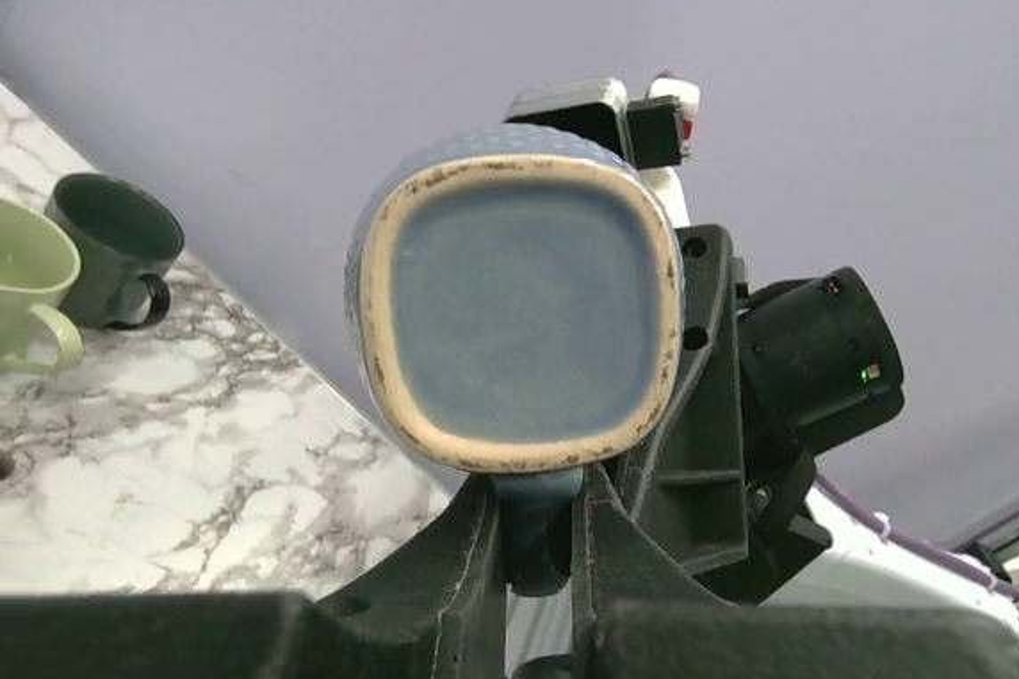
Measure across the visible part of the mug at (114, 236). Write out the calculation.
Real size ≈ 11.9 cm
Opposite edges: (114, 179), (114, 328)
Size in pixels = 328 − 179 = 149 px
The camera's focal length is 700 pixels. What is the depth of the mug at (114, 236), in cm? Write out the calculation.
Depth = focal length × real size / size in pixels = 700 × 11.9 / 149 = 55.9 cm
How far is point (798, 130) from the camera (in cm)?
58.7
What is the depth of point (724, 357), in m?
0.21
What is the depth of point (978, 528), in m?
0.68
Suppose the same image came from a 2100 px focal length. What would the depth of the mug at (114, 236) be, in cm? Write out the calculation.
Depth = focal length × real size / size in pixels = 2100 × 11.9 / 149 = 167.7 cm
